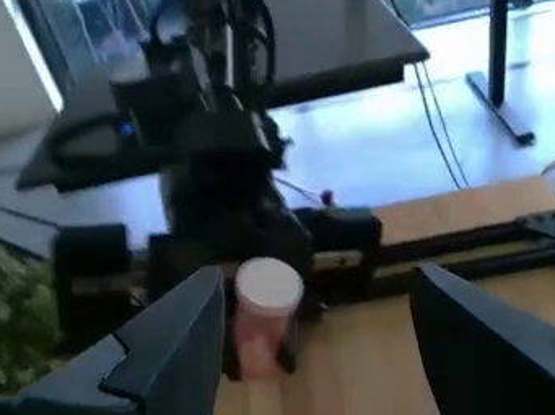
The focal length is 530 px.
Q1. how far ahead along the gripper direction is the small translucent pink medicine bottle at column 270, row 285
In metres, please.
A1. 0.09

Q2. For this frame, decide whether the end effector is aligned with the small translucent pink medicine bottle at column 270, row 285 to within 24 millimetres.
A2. No

